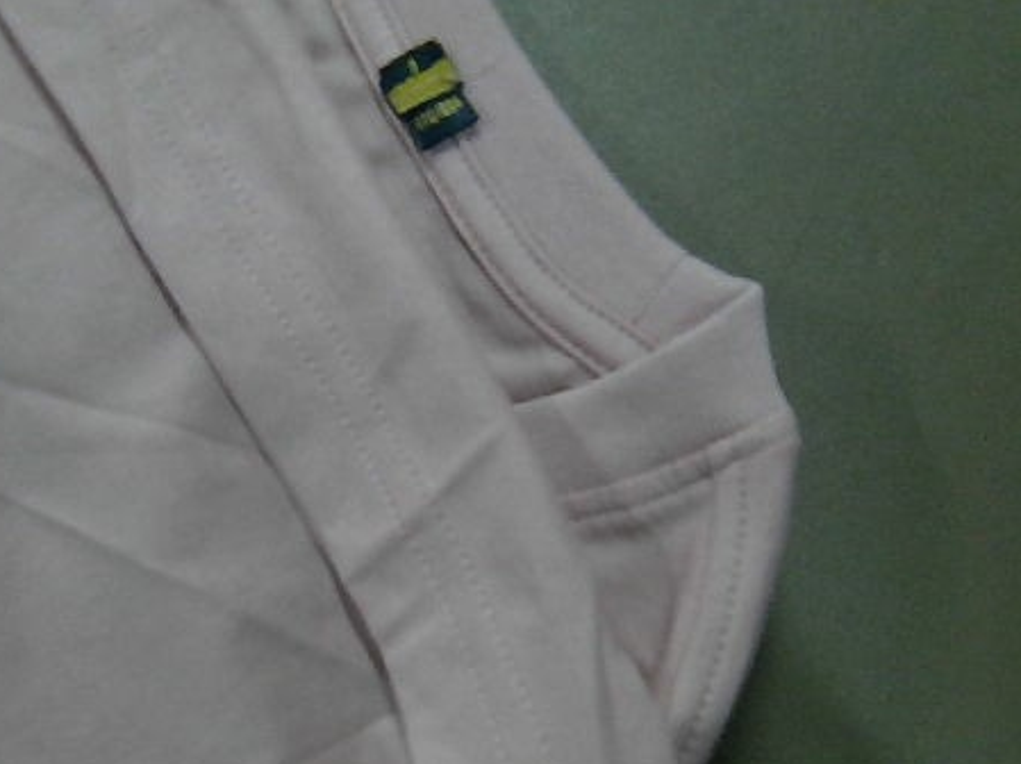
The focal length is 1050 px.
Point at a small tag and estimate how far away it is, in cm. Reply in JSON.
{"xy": [421, 87], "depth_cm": 18.1}
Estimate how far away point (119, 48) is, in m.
0.18
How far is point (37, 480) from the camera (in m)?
0.18
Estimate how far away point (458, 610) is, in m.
0.17
